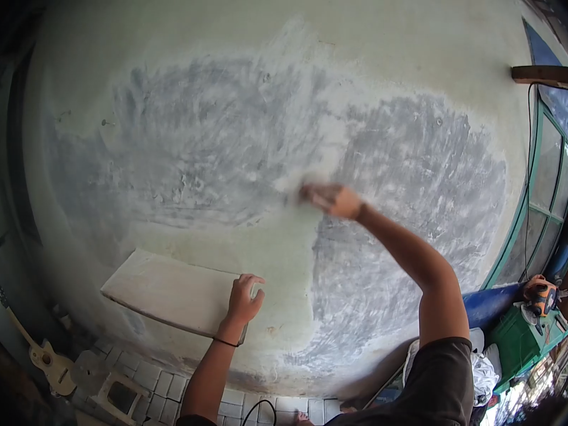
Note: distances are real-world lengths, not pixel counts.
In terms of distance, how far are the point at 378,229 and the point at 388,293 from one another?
368mm

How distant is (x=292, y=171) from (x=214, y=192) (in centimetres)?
20.8

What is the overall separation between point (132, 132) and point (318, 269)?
69.0 cm

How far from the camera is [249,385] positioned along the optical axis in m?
1.009

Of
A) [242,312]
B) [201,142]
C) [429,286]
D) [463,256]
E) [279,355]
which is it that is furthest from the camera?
[279,355]

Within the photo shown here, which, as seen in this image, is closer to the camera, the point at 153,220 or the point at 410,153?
the point at 410,153

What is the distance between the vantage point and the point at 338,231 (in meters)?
0.561

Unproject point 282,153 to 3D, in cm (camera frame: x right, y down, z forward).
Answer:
(-0.5, -13.8, 49.0)

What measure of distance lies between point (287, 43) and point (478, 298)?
1.176m

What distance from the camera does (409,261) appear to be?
344 mm

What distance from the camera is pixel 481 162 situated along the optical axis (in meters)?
0.426

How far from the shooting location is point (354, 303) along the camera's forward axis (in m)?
0.662

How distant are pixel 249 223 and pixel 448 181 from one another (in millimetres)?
561

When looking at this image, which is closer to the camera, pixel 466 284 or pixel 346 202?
pixel 346 202

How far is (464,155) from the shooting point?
16.90 inches

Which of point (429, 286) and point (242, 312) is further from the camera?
point (242, 312)

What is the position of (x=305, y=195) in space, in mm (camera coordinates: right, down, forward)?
(51, -41, 510)

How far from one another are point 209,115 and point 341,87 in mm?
315

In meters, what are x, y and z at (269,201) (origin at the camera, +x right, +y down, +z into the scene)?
(-0.036, -0.028, 0.544)

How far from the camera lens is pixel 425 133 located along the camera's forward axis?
1.402 feet

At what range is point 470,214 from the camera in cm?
49.1

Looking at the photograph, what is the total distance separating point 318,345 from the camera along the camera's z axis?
771 mm

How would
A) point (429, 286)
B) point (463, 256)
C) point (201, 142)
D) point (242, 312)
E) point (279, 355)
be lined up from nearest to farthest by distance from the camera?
point (429, 286), point (242, 312), point (201, 142), point (463, 256), point (279, 355)
